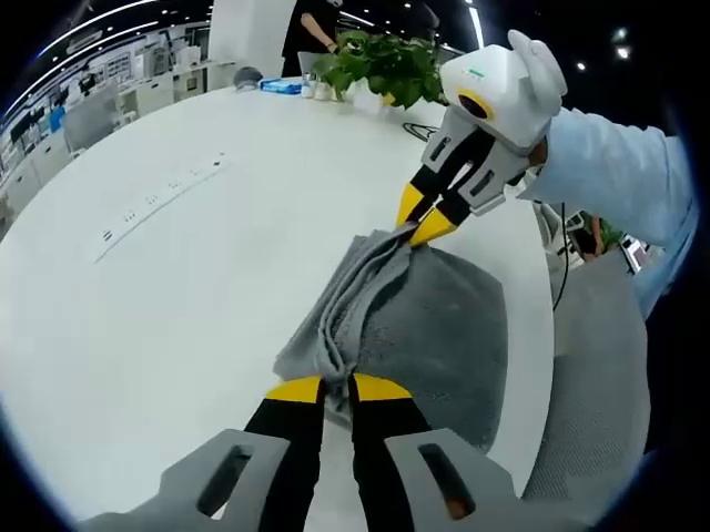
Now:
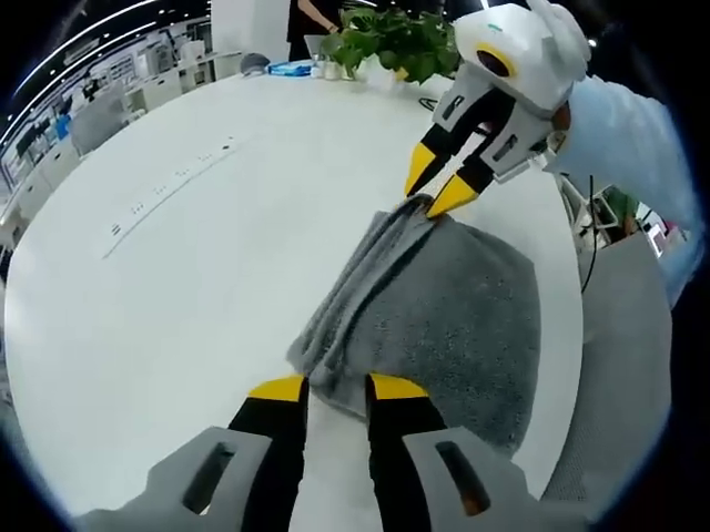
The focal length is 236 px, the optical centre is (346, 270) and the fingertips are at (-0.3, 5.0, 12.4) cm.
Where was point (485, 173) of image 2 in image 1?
[462, 206]
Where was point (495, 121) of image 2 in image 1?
[476, 159]
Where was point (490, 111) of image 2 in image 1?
[473, 151]
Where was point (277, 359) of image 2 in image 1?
[265, 369]
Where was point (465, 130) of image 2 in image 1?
[450, 170]
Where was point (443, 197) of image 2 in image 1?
[422, 228]
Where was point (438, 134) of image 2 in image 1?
[426, 175]
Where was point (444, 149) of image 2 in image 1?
[431, 189]
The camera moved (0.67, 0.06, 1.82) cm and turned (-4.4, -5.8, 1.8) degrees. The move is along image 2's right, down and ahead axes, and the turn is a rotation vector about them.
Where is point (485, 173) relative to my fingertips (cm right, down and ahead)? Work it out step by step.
In image 1: (462, 206)
Lens distortion: too large to triangulate
Depth by eye ~ 14.0 cm
Right of the camera ~ 10.1 cm
Down from the camera ~ -7.1 cm
From the fingertips = (right, down, depth) - fingertips = (10.1, -7.1, 14.0) - (-0.3, 5.0, 12.4) = (10.4, -12.1, 1.6) cm
Between the fingers? no
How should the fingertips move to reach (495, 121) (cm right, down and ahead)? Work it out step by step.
In image 1: (476, 159)
Lens distortion: too large to triangulate
Depth by eye ~ 13.2 cm
Right of the camera ~ 11.9 cm
Down from the camera ~ -12.0 cm
From the fingertips = (right, down, depth) - fingertips = (11.9, -12.0, 13.2) - (-0.3, 5.0, 12.4) = (12.2, -17.0, 0.8) cm
Between the fingers? no
